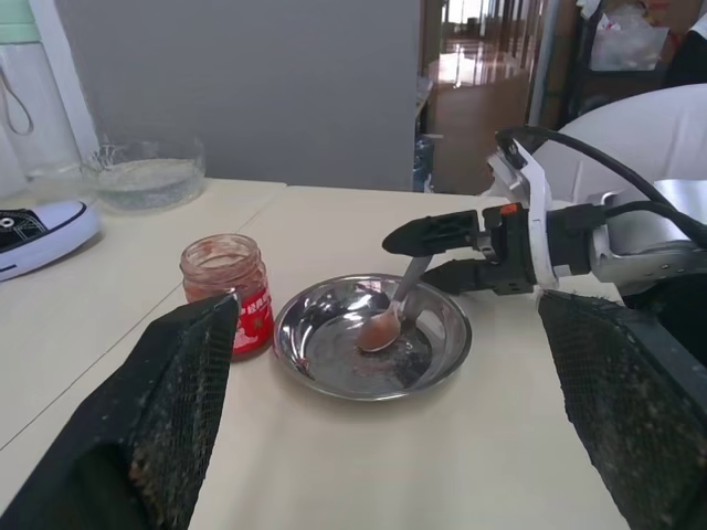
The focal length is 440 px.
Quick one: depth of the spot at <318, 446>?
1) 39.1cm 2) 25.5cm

2

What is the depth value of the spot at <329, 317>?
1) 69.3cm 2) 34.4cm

2

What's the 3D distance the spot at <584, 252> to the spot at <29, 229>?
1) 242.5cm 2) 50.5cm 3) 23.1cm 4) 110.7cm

2

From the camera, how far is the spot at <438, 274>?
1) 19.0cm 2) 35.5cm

2

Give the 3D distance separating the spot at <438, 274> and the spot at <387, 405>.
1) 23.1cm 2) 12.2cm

2

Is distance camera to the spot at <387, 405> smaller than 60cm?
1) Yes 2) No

1

